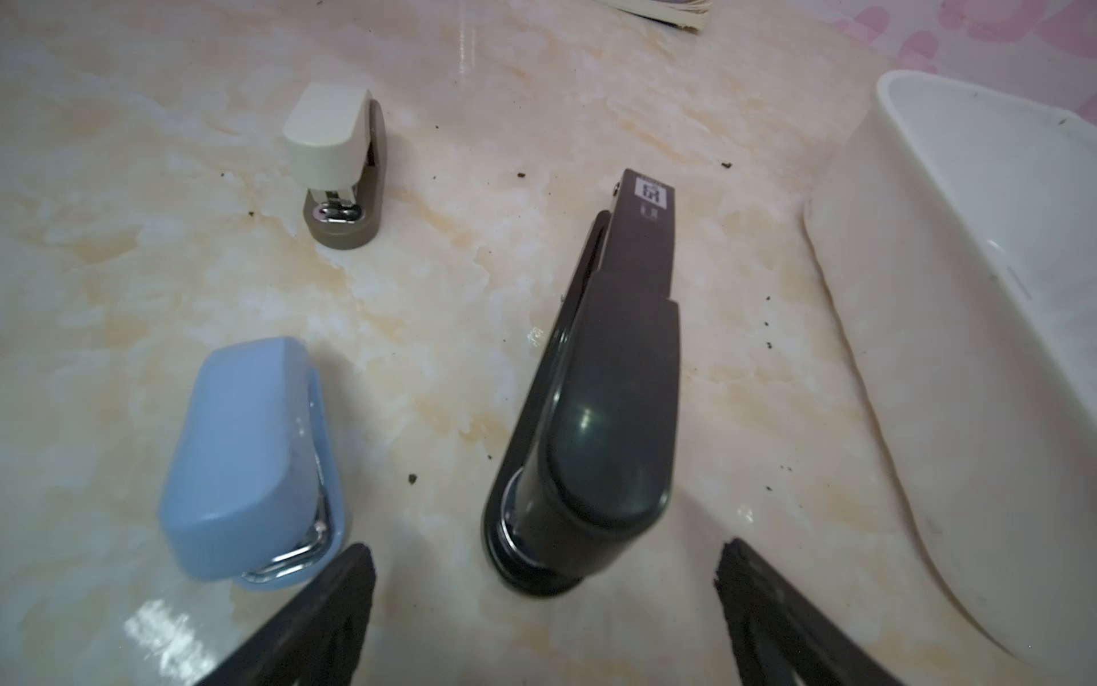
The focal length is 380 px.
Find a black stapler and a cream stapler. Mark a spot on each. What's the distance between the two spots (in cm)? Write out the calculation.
Black stapler: at (612, 386), depth ≈ 8.2 cm
Cream stapler: at (332, 142), depth ≈ 12.8 cm
Gap in the image plane ≈ 11.2 cm
Depth gap = 12.8 - 8.2 = 4.6 cm
Distance = √(gap in the image plane² + depth gap²) = √(11.2² + 4.6²) = 12.1 cm
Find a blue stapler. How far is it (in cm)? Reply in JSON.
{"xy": [249, 452], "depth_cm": 8.4}
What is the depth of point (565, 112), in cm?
23.5
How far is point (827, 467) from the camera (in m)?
0.150
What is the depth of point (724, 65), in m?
0.308
